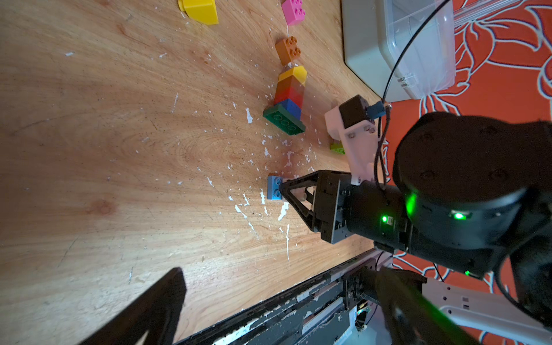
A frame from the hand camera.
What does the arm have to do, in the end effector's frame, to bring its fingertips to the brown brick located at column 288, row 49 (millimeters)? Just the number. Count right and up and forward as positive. 15, 105, 293
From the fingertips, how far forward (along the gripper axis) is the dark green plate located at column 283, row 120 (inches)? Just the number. 8.6
